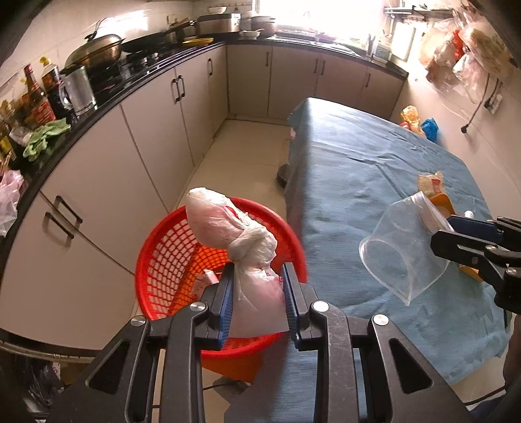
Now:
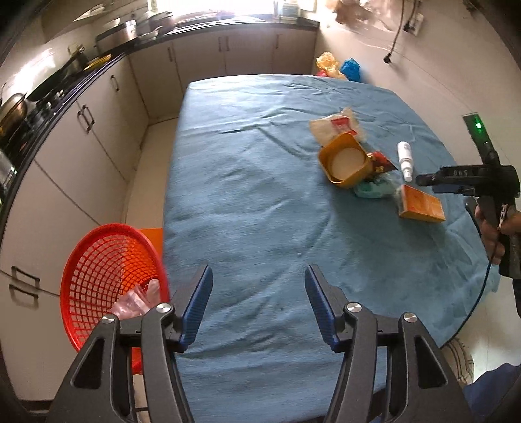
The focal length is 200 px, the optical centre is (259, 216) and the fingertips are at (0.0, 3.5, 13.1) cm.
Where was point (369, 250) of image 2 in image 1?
[440, 287]
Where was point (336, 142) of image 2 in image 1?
[435, 199]
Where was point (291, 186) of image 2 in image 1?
[400, 222]
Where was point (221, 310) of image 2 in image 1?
[347, 307]
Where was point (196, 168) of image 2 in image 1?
[332, 181]
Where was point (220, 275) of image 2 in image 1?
[351, 277]
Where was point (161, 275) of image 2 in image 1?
[302, 265]
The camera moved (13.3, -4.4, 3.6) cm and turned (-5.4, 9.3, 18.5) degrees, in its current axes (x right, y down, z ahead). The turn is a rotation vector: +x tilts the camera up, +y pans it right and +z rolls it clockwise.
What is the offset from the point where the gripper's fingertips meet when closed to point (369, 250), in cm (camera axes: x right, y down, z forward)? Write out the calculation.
Match in image 1: (440, 287)
Lens distortion: large, but it mostly cancels out here
Corrected for the turn = (440, 287) rotated by (5.4, -9.3, -18.5) degrees = (395, 212)
Parallax in y = 212 - 250 = -38 px
Pixels from centre = 212 - 216 = -4 px
Depth = (focal length × move down - pixels from centre × move ahead) / parallax = (200 × (-4.4) - (-4) × 3.6) / (-38) = (-880 - (-14.4)) / (-38) = -865.6 / (-38) = 22.8 cm
Right of the camera ≈ 14.2 cm
Down from the camera ≈ 4.4 cm
Offset = (right, down, depth) - fingertips = (14.2, 4.4, 22.8) - (0.0, 3.5, 13.1) = (14.2, 0.9, 9.7) cm
Would the fingertips close on that exact spot? no
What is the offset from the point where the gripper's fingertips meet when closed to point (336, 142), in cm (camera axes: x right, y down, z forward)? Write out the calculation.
Match in image 1: (435, 199)
Lens distortion: too large to triangulate
Depth ≈ 26.1 cm
Right of the camera ≈ 11.2 cm
Down from the camera ≈ -10.8 cm
Offset = (right, down, depth) - fingertips = (11.2, -10.8, 26.1) - (0.0, 3.5, 13.1) = (11.2, -14.3, 13.0) cm
Would the fingertips close on that exact spot? no
